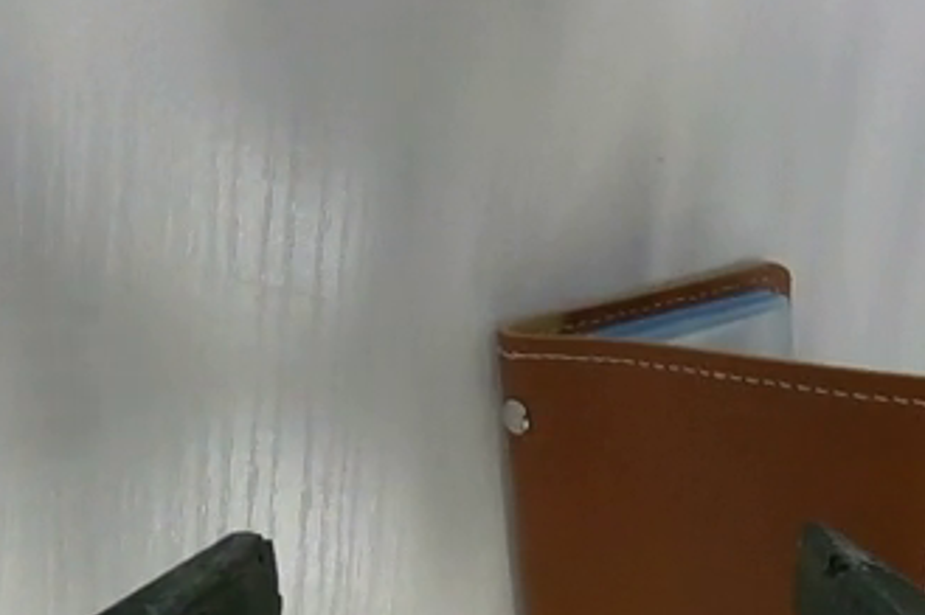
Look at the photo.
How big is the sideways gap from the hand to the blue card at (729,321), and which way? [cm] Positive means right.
+4.0
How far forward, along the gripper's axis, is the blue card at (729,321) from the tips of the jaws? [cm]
7.8
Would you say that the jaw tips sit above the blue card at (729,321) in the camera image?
no
